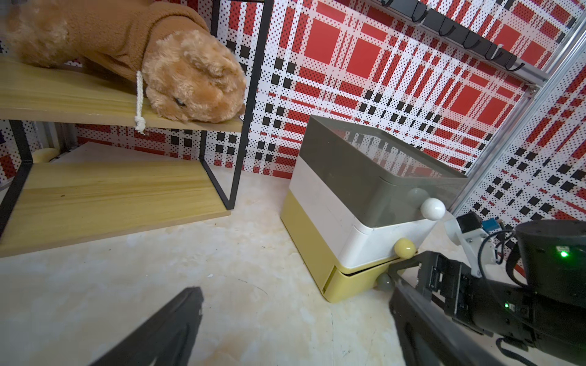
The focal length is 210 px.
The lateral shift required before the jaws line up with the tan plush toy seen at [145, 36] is 0.168 m to the left.
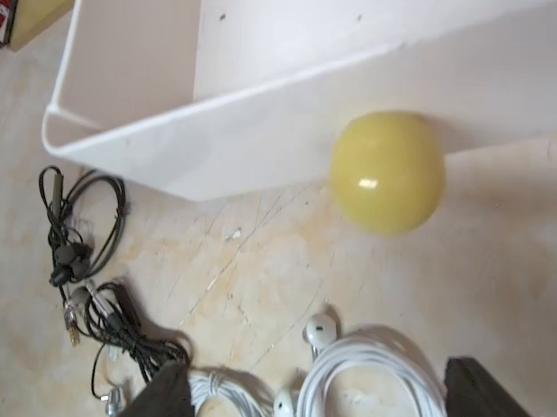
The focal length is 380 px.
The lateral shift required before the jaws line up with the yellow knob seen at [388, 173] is 0.016 m to the right.
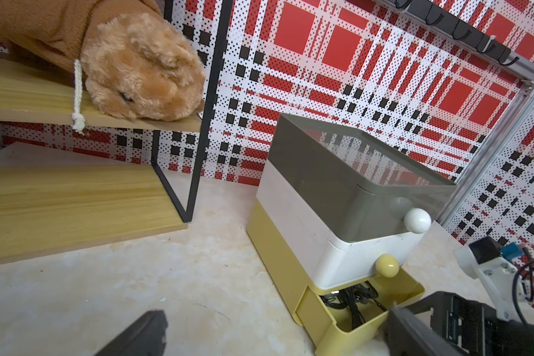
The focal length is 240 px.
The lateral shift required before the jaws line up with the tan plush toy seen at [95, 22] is 0.170 m to the left.
